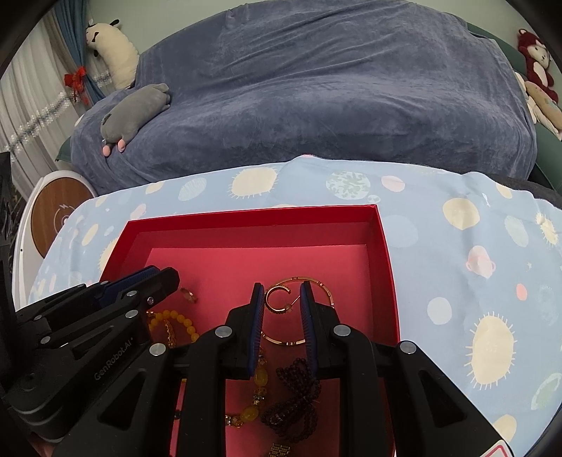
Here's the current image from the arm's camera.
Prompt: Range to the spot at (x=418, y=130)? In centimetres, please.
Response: Its depth is about 52.2 cm.

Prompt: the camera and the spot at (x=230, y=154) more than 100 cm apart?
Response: No.

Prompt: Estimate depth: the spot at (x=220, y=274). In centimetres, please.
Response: 19.2 cm.

